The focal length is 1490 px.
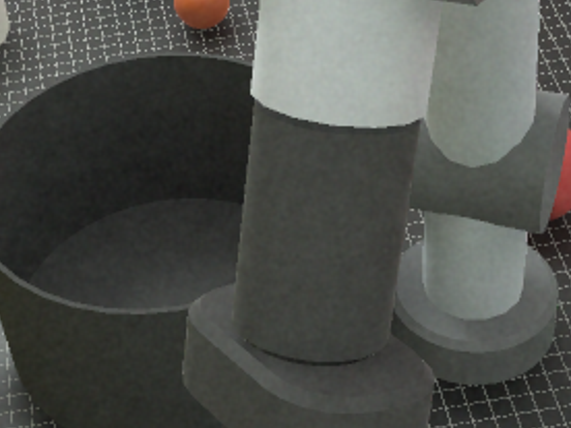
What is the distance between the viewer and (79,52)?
1038mm

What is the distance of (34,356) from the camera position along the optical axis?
2.523ft

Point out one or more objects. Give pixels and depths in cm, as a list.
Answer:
- pot (81,226): 90.5 cm

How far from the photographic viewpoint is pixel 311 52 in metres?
0.42

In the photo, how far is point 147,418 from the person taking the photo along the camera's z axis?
0.77 metres

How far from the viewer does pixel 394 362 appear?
0.46 metres

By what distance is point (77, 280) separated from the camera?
875 mm

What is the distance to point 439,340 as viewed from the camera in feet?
2.60
